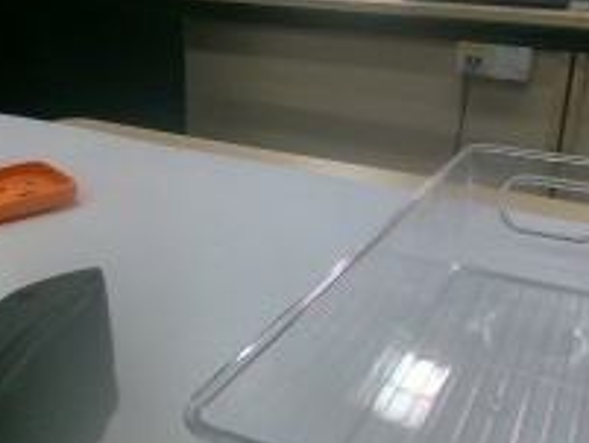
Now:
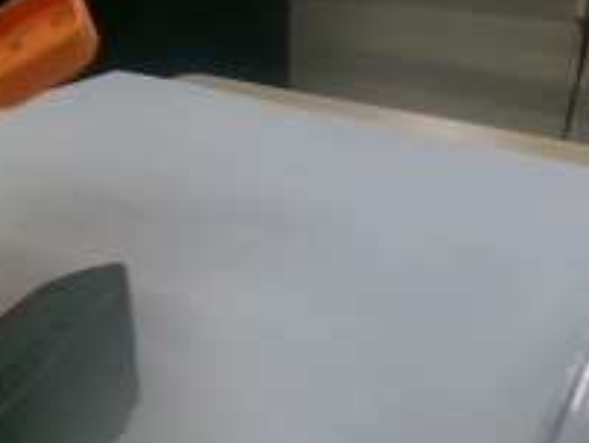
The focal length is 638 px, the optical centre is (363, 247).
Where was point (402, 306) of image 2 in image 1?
[233, 308]
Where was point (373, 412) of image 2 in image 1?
[188, 392]
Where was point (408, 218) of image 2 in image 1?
[254, 238]
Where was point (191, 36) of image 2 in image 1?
[87, 87]
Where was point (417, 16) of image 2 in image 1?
[312, 70]
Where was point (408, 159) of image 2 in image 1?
[265, 189]
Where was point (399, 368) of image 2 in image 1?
[220, 357]
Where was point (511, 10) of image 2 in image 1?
[398, 66]
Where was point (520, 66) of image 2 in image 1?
[408, 117]
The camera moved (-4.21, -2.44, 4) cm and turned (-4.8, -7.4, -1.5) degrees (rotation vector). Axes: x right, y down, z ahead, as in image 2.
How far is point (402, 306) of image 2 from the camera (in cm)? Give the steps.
In image 1: (233, 308)
Lens distortion: small
Without the rotation = (233, 308) rotated by (4.8, 7.4, 1.5) degrees = (317, 251)
Disparity in x = 317 - 402 = -85 px
Pixels from centre = 317 - 363 = -46 px
Depth = (focal length * move right - pixels from centre * move ahead) / disparity = (638 * (-4.21) - (-46) * 4) / (-85) = (-2685.98 - (-184)) / (-85) = -2501.98 / (-85) = 29.4 cm
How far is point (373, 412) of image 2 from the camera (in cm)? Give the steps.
In image 1: (188, 392)
Lens distortion: small
Without the rotation = (188, 392) rotated by (4.8, 7.4, 1.5) degrees = (273, 330)
Disparity in x = 273 - 373 = -100 px
Pixels from centre = 273 - 363 = -90 px
Depth = (focal length * move right - pixels from centre * move ahead) / disparity = (638 * (-4.21) - (-90) * 4) / (-100) = (-2685.98 - (-360)) / (-100) = -2325.98 / (-100) = 23.3 cm
